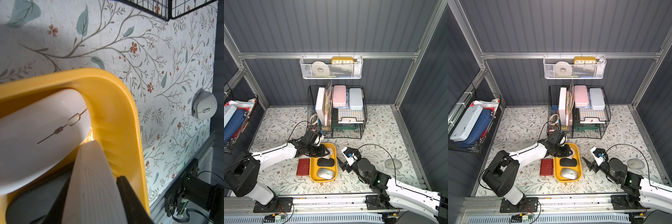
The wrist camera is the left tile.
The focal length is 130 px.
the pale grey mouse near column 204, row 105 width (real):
67 millimetres
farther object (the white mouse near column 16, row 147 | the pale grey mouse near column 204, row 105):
the pale grey mouse
